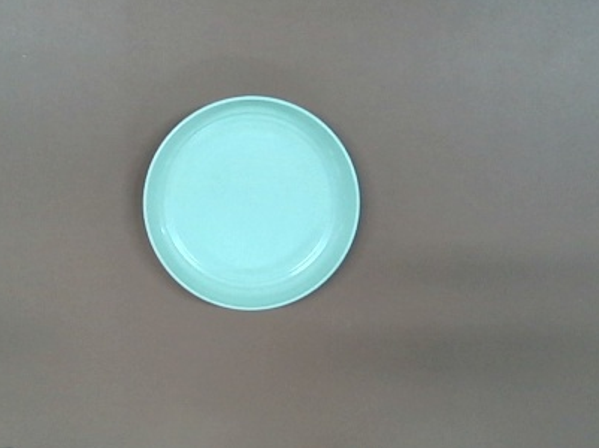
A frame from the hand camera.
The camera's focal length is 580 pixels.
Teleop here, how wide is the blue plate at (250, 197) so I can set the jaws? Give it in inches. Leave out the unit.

7.8

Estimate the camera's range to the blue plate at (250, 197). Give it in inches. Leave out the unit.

21.6

